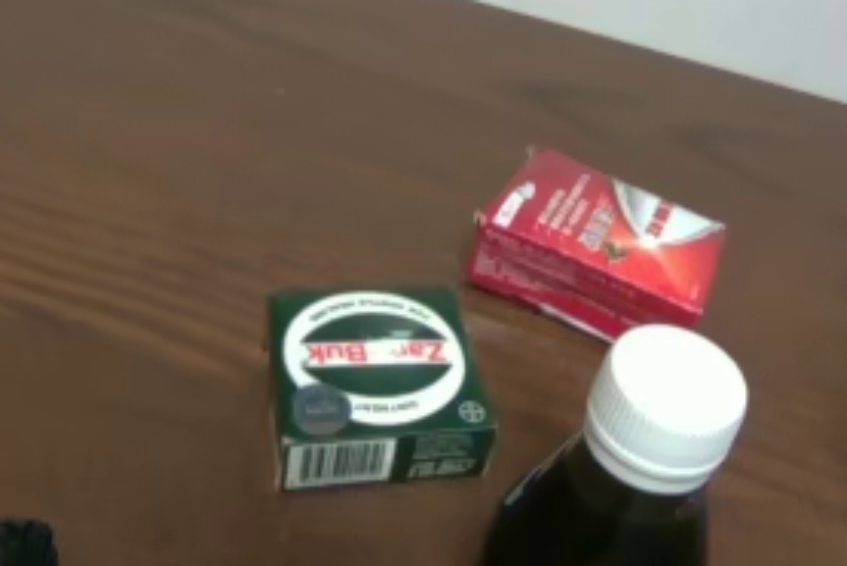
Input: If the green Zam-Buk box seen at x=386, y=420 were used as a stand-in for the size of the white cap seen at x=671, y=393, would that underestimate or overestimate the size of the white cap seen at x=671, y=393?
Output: Overestimate.
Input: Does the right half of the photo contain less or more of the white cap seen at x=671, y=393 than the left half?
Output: More.
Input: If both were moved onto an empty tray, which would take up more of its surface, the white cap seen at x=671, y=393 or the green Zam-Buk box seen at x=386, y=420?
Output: The green Zam-Buk box.
